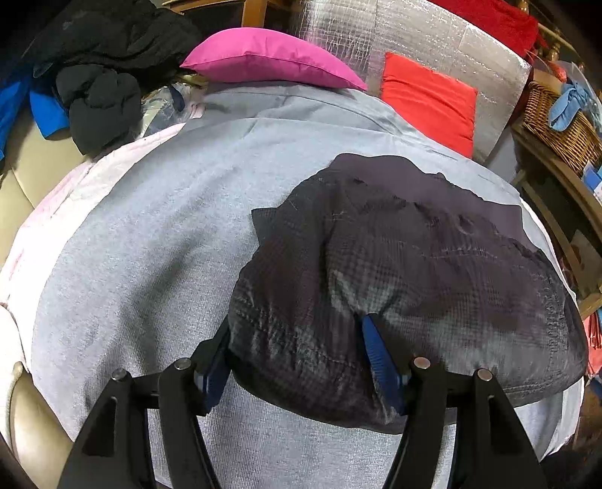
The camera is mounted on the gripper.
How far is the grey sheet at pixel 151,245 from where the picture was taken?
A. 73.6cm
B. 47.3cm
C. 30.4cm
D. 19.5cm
D
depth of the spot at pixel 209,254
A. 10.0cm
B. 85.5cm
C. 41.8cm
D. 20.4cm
D
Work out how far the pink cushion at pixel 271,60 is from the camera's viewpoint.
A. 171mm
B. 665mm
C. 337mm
C
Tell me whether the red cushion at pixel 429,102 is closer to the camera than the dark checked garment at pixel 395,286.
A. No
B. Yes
A
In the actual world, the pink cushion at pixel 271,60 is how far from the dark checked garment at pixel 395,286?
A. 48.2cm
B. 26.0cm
A
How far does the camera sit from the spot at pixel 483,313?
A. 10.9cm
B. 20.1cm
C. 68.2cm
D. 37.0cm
A
